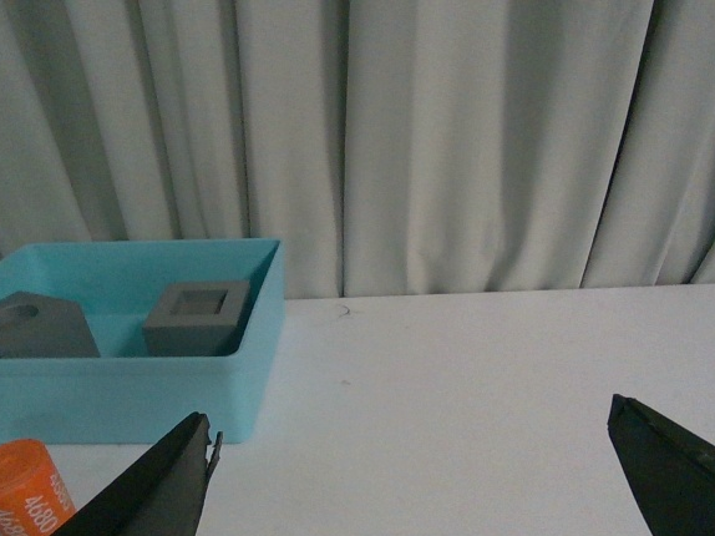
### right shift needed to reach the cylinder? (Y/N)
N

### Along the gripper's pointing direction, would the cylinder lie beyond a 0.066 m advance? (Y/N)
Y

